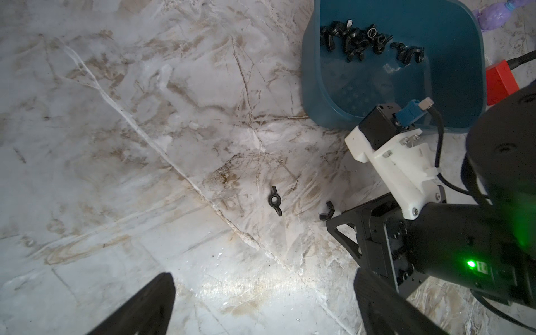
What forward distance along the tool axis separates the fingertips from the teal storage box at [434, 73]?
26.6 centimetres
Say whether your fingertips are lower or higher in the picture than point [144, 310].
higher
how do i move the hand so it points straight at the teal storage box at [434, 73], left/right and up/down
right by 26.5 centimetres / up by 8.8 centimetres
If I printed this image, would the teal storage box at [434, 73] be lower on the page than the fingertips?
no
